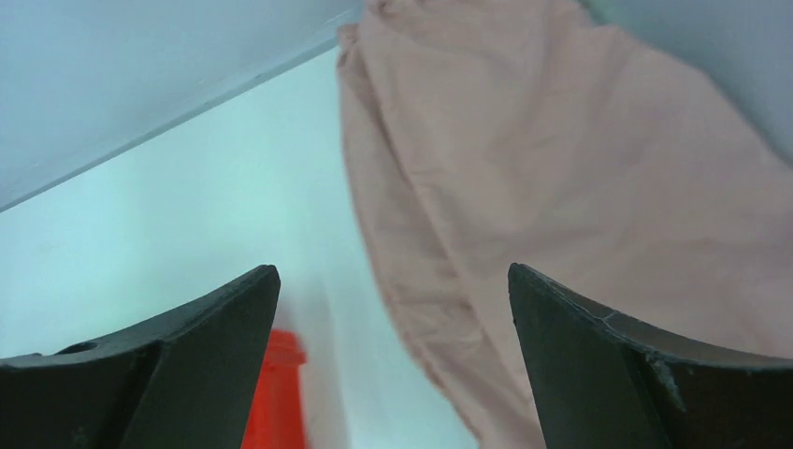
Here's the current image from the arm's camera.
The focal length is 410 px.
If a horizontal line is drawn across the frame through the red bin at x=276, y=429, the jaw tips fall above it.
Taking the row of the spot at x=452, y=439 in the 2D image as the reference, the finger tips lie above it.
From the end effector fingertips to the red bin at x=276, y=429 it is 0.221 metres.
